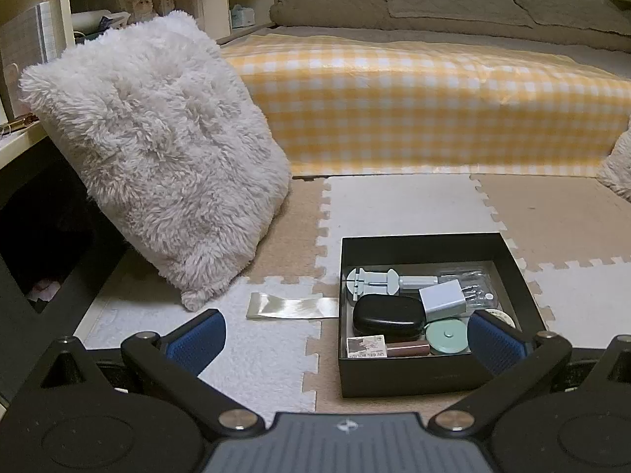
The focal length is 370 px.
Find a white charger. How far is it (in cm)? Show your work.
Position in the image: (443, 297)
Endpoints: (423, 306), (463, 295)
Size in pixels = √((463 - 423)² + (306 - 295)²) = 41 px
Real size ≈ 4.5 cm
Depth = focal length × real size / size in pixels = 370 × 4.5 / 41 = 40.6 cm
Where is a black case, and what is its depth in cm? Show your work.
Position in the image: (387, 313)
Endpoints: (352, 317), (426, 320)
Size in pixels = √((426 - 352)² + (320 - 317)²) = 74 px
Real size ≈ 7.8 cm
Depth = focal length × real size / size in pixels = 370 × 7.8 / 74 = 39.0 cm
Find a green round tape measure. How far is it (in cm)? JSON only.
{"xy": [445, 337], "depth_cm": 36.7}
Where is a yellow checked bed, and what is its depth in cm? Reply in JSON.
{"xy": [427, 103], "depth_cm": 60.5}
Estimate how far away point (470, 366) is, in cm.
29.8
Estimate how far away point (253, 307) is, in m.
0.421
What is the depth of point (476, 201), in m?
0.618
